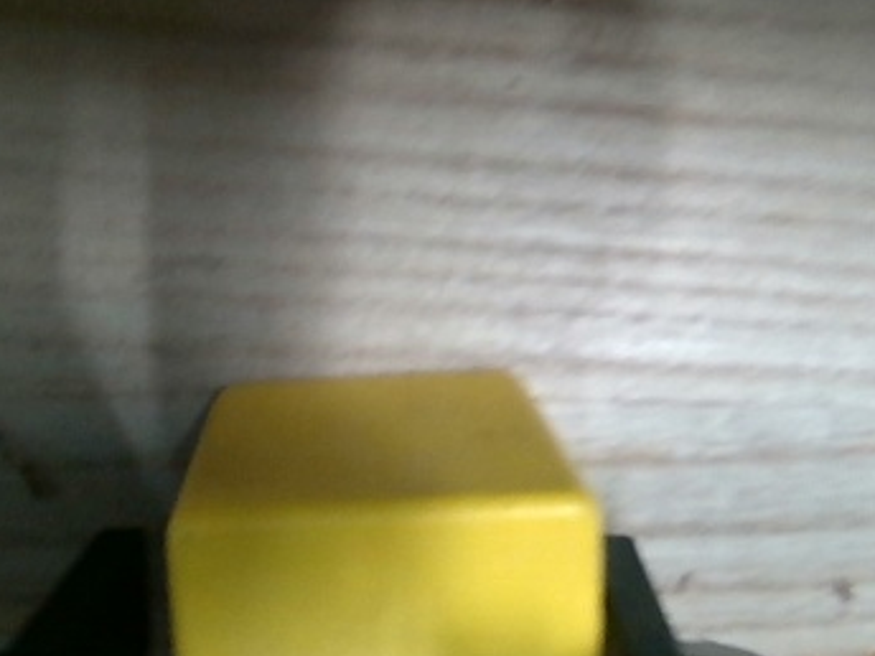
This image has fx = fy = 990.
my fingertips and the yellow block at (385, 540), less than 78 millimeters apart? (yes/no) Yes.
